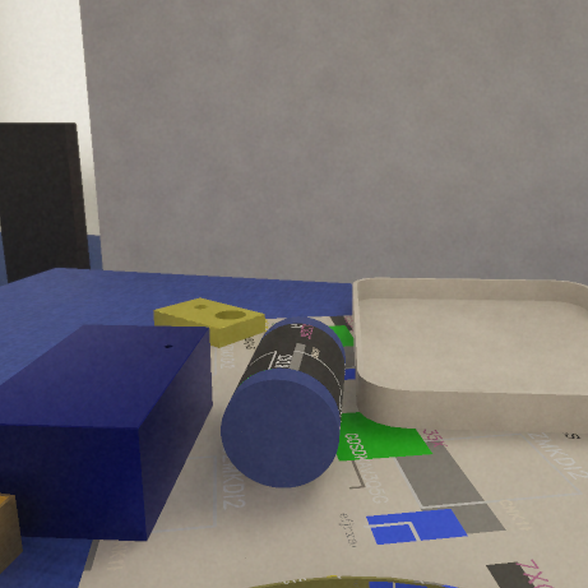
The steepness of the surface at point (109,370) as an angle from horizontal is 0 deg.
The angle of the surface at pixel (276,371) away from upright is 84 deg.
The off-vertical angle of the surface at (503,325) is 90 deg.
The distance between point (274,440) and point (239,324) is 23.4 centimetres.
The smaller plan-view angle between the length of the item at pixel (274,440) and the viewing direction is 7 deg.
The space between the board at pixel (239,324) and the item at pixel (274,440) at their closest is 8.4 centimetres.
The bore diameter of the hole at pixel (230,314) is 2.9 centimetres.
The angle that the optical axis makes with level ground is 15 deg.
